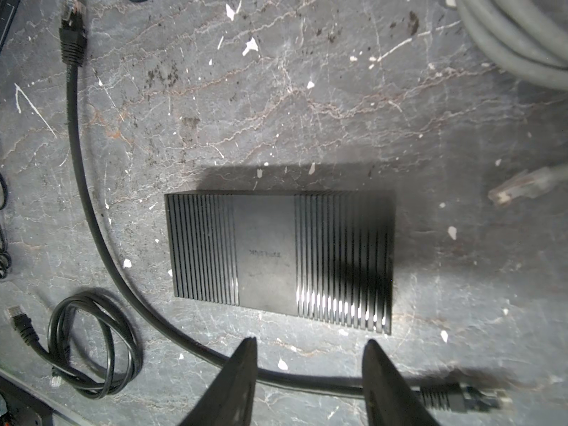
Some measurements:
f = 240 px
Suppose a check flags an error unless the plug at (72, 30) sits right of the gripper from the camera's view. Would the check pass?
(A) no (B) yes
Answer:
(A)
To approach the plug from its side facing away from the gripper, should you come in from the right or left, in the camera's view?
(A) right (B) left
Answer:
(B)
